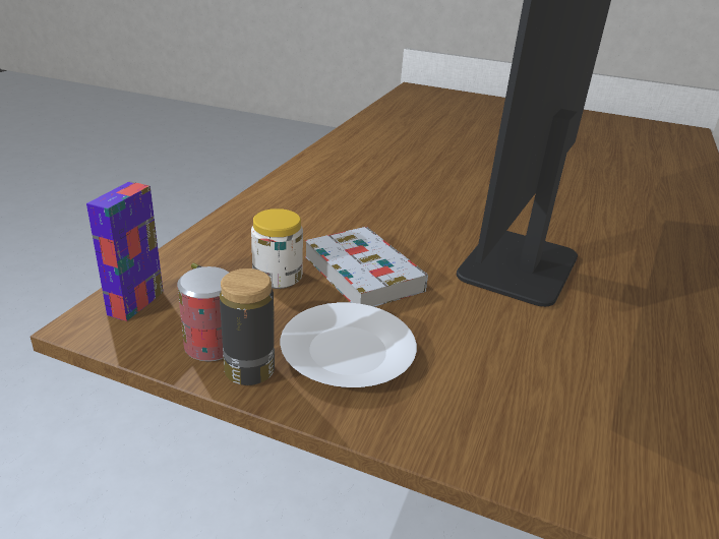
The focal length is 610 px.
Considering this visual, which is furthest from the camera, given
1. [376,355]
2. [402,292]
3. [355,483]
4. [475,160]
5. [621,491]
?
[355,483]

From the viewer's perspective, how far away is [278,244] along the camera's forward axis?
36.64 inches

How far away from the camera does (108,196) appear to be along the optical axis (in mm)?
815

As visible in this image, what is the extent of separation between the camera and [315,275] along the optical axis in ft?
3.354

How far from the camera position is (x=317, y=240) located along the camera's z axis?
41.64 inches

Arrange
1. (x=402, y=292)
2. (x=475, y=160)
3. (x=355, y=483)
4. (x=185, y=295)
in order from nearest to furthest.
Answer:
(x=185, y=295), (x=402, y=292), (x=475, y=160), (x=355, y=483)

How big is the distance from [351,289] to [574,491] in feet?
1.411

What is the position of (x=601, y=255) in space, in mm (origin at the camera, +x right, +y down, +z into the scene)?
(454, -26, 1145)

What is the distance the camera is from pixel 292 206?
1.245 metres

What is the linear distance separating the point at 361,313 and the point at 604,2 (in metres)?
0.681

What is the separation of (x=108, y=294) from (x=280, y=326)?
0.823 ft

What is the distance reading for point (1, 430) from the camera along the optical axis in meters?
1.830

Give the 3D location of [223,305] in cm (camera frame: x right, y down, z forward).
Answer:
(-16.3, 4.3, 72.2)

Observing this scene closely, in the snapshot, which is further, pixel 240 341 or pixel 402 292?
pixel 402 292

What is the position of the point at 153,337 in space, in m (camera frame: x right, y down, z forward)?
(-0.293, 0.096, 0.852)

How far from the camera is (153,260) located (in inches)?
35.55

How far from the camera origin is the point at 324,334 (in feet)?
2.878

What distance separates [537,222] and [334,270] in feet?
1.135

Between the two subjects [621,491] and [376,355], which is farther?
[376,355]

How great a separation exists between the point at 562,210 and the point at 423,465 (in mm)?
805

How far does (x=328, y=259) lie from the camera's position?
1.003 m

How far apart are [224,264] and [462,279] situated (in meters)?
0.406
